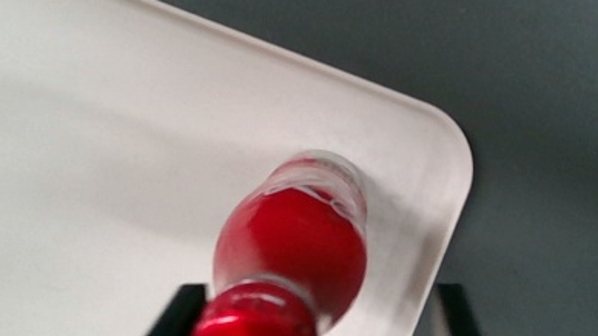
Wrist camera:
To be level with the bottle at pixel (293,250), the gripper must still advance 1.7 cm.
